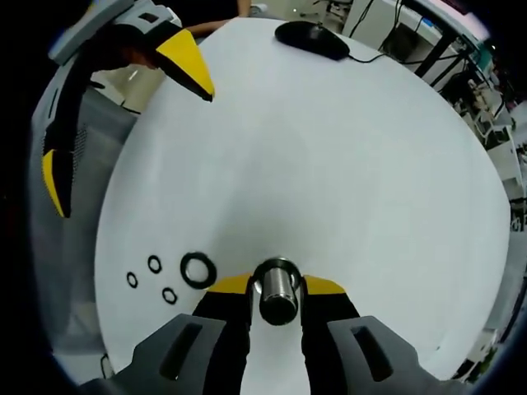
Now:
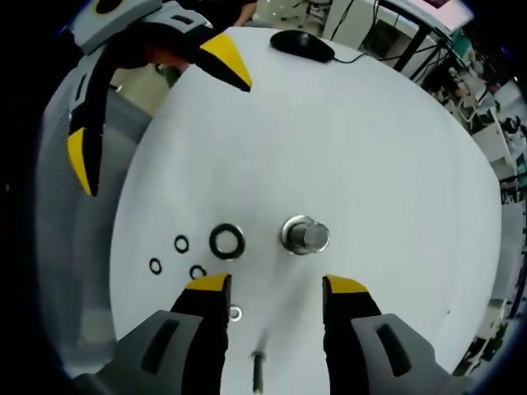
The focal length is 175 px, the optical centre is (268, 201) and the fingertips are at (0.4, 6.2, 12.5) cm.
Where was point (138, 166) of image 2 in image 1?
[120, 173]
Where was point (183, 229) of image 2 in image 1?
[156, 249]
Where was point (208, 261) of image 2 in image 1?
[179, 286]
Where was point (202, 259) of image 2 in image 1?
[174, 283]
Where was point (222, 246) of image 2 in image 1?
[191, 274]
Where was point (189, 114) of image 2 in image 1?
[172, 118]
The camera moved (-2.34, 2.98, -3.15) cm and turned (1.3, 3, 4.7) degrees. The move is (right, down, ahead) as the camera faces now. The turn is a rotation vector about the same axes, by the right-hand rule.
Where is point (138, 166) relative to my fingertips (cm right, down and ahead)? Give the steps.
In image 1: (120, 173)
Lens distortion: too large to triangulate
Depth: about 17.5 cm
Right of the camera: about -16.6 cm
Down from the camera: about -4.5 cm
Offset = (right, down, depth) - fingertips = (-16.6, -4.5, 17.5) - (0.4, 6.2, 12.5) = (-17.0, -10.7, 5.0) cm
Between the fingers? no
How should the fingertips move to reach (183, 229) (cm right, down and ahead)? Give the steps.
In image 1: (156, 249)
Lens distortion: too large to triangulate
Depth: about 16.4 cm
Right of the camera: about -8.8 cm
Down from the camera: about 2.8 cm
Offset = (right, down, depth) - fingertips = (-8.8, 2.8, 16.4) - (0.4, 6.2, 12.5) = (-9.2, -3.4, 3.9) cm
Between the fingers? no
